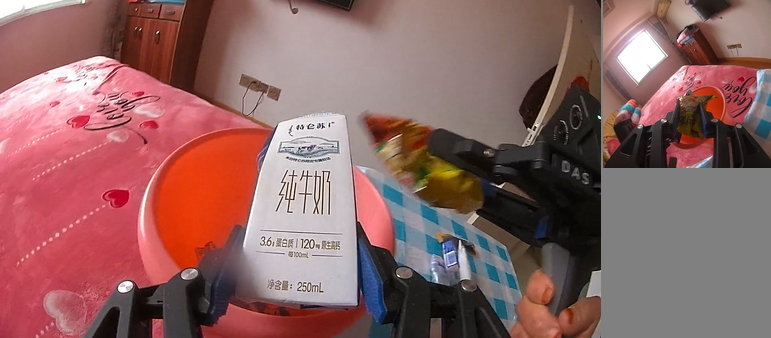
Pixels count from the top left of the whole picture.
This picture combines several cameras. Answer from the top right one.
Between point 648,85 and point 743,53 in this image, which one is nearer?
point 743,53

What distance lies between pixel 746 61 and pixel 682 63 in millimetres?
2047

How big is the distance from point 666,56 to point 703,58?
126.2 centimetres

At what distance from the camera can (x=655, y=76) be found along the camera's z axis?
2472mm

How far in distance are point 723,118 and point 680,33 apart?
2.017 m

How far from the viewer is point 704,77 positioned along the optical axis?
0.788m

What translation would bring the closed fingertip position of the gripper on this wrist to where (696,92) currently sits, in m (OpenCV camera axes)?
(0.033, -0.005, 0.186)

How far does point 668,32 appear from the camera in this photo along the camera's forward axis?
222.6 centimetres

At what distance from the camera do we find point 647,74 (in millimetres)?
2360

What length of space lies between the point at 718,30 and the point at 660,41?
1.895 meters

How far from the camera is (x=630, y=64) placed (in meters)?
2.138

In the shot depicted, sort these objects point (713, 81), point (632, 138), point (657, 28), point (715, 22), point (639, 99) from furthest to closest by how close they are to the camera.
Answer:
point (639, 99) → point (657, 28) → point (715, 22) → point (713, 81) → point (632, 138)

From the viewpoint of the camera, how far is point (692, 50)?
2015 millimetres

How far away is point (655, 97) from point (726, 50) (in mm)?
1789

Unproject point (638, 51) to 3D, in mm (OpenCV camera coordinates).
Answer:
(-1647, -1108, 2164)

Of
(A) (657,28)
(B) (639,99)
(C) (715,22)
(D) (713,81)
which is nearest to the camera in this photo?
(D) (713,81)

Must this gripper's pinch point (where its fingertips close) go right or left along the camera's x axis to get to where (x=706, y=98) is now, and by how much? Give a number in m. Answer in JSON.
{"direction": "right", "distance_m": 0.028}

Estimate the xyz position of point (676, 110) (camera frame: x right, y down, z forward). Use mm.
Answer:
(-13, 34, 99)

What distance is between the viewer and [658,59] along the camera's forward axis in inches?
98.54

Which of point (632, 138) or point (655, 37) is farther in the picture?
point (655, 37)

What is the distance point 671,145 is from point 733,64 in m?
1.726

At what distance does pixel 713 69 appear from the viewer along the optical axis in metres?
0.792

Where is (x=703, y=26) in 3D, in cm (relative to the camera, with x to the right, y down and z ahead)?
(34.6, -127.7, 141.9)

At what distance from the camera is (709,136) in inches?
2.48

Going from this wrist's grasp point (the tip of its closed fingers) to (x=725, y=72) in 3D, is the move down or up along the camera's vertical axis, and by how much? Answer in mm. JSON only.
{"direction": "up", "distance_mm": 143}

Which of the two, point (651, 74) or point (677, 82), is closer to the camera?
point (677, 82)

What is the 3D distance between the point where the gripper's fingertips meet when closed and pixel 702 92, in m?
0.182
